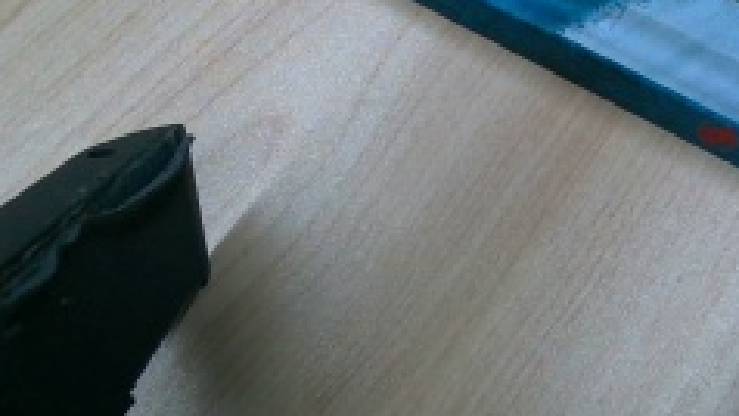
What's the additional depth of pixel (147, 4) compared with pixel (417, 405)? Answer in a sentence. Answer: The depth gap between pixel (417, 405) and the farther pixel (147, 4) is 0.028 m.
